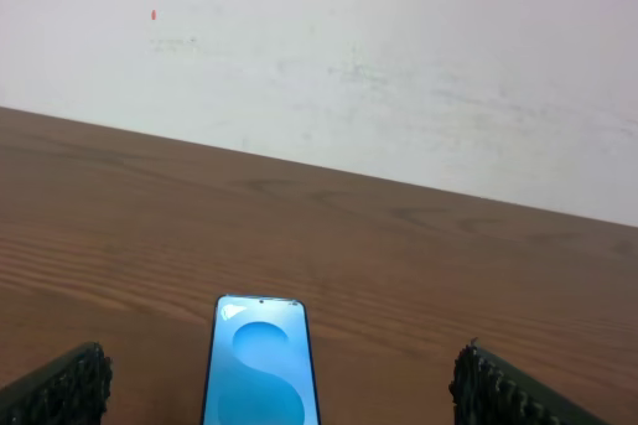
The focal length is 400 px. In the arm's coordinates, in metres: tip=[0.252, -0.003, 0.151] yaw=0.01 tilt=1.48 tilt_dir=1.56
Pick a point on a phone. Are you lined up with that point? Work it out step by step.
Phone: at (262, 398)
Spot straight below the gripper: below the picture
Offset right in the picture: about 0.014 m
Offset up in the picture: about 0.103 m
Picture right, in the arm's axes = (cos(yaw), sin(yaw)) = (cos(0.01), sin(0.01)) = (1.000, 0.010)
Picture up, in the arm's axes = (-sin(yaw), cos(yaw)) = (-0.010, 1.000)
Move = offset right * picture right + offset up * picture up = 0.014 * (1.000, 0.010) + 0.103 * (-0.010, 1.000) = (0.013, 0.103) m
Target = tip + move = (0.252, -0.003) + (0.013, 0.103) = (0.265, 0.100) m
Length of the move = sqrt(0.013^2 + 0.103^2) = 0.104 m
Lined up (within 0.02 m)? 0.104 >= 0.02, so no
